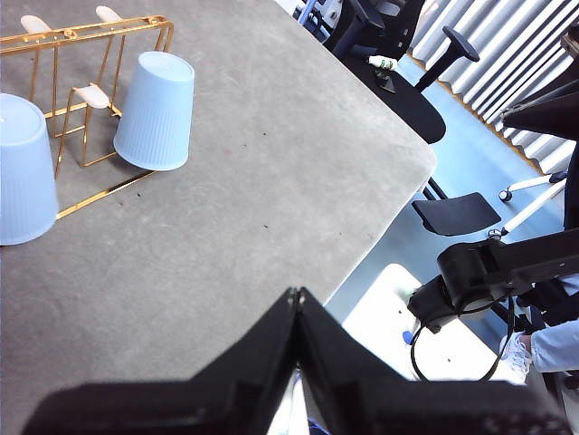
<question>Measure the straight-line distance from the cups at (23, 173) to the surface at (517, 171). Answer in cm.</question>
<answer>Around 318 cm, point to point.</answer>
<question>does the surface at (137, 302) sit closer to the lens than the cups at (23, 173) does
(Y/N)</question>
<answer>N.</answer>
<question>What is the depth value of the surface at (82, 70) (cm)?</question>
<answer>57 cm.</answer>
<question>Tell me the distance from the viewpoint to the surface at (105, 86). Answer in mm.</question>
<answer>Approximately 571 mm.</answer>
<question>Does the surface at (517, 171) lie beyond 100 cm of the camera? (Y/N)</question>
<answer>Y.</answer>
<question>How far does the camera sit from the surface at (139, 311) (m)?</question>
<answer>Estimated at 0.42 m.</answer>
